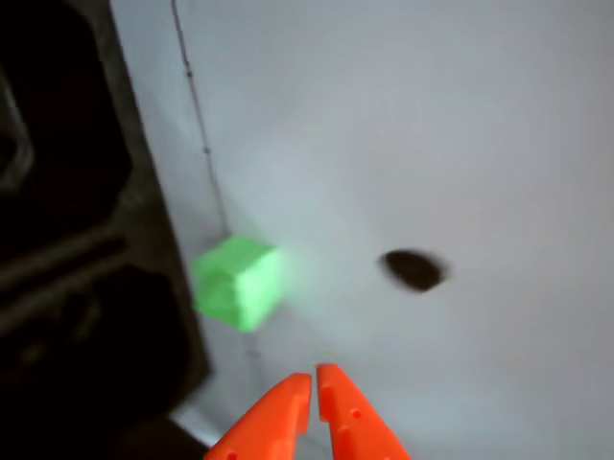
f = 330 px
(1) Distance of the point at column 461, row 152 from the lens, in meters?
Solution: roughly 0.091 meters
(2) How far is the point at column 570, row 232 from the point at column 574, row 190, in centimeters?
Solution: roughly 1.2 centimeters
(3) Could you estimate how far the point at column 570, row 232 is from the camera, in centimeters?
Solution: roughly 8.5 centimeters
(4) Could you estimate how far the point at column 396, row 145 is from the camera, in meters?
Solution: roughly 0.101 meters
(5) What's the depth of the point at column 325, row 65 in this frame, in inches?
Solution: roughly 4.0 inches
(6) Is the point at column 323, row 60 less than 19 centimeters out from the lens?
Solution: yes
